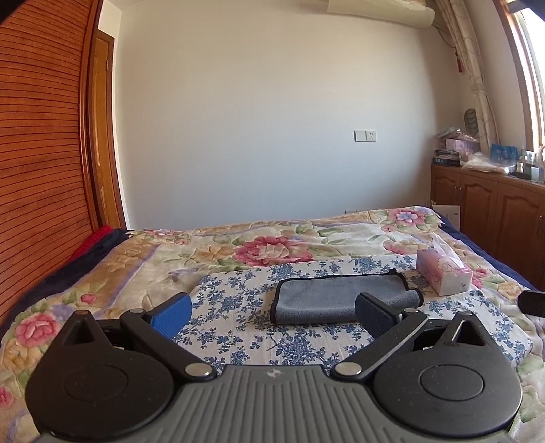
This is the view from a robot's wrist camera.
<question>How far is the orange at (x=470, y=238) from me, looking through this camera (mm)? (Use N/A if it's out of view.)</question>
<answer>N/A</answer>
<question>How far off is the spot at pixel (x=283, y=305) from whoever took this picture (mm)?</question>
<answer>Around 471 millimetres</answer>
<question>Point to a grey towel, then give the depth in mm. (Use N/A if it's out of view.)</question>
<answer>(x=327, y=296), 509 millimetres</answer>
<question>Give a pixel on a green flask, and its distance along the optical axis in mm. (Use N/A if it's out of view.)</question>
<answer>N/A</answer>
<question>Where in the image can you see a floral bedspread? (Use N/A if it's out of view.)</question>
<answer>(x=238, y=245)</answer>
